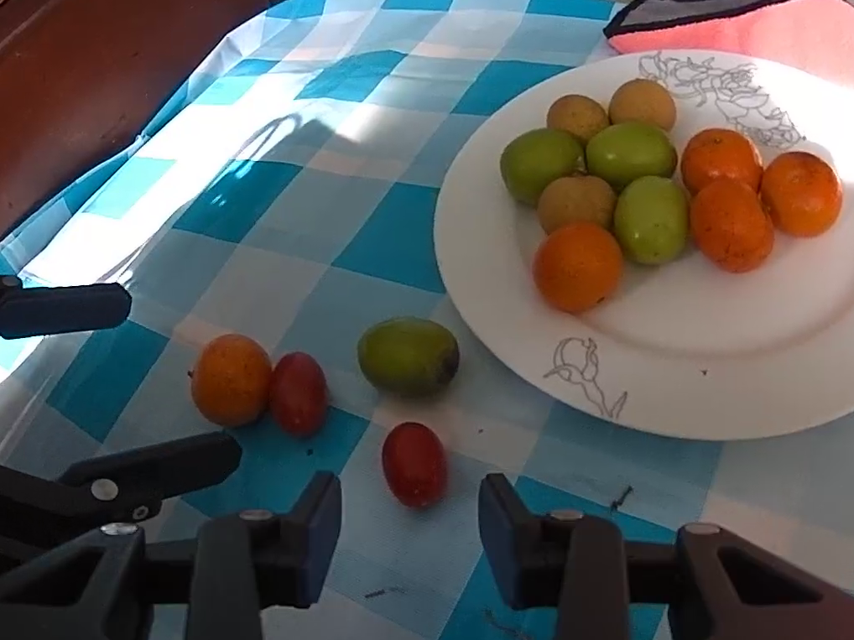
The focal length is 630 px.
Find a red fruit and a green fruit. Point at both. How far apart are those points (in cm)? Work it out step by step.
Red fruit: pixel (299, 392), depth ~ 21.1 cm
Green fruit: pixel (408, 356), depth ~ 19.8 cm
Difference in the image plane ~ 4.0 cm
Depth difference = 21.1 - 19.8 = 1.3 cm
Straight-line distance = sqrt(difference in the image plane**2 + depth difference**2) = sqrt(4.0**2 + 1.3**2) = 4.2 cm
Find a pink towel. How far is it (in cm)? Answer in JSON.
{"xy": [824, 19], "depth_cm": 22.9}
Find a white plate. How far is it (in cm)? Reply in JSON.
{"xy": [835, 314], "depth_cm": 17.2}
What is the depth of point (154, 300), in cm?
28.8
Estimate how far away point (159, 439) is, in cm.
24.0
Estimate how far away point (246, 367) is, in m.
0.214
